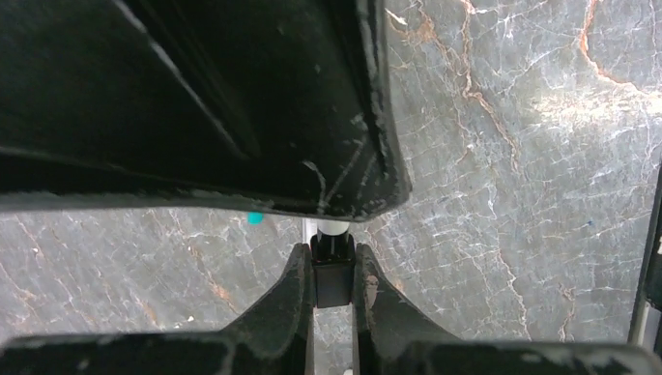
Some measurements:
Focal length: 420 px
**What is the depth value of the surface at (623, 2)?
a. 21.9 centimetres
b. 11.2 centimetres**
a. 21.9 centimetres

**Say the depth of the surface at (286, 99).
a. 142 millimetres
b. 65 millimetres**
b. 65 millimetres

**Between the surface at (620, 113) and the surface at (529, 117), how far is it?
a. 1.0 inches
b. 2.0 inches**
b. 2.0 inches

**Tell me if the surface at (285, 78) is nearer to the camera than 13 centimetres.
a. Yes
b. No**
a. Yes

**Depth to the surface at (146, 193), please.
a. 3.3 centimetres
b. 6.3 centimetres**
b. 6.3 centimetres

